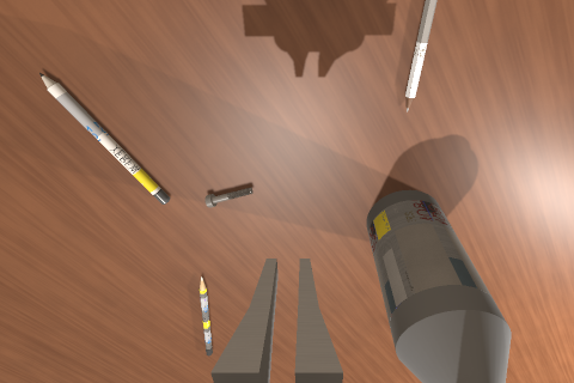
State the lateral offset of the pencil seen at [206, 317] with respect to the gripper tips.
Left: 4.2 inches
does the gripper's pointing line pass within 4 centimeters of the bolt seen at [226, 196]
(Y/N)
N
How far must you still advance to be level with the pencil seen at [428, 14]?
4.7 inches
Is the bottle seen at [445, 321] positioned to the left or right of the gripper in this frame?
Right
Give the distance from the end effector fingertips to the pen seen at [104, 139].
7.6 inches
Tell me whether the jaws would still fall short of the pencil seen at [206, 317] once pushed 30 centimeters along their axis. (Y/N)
N
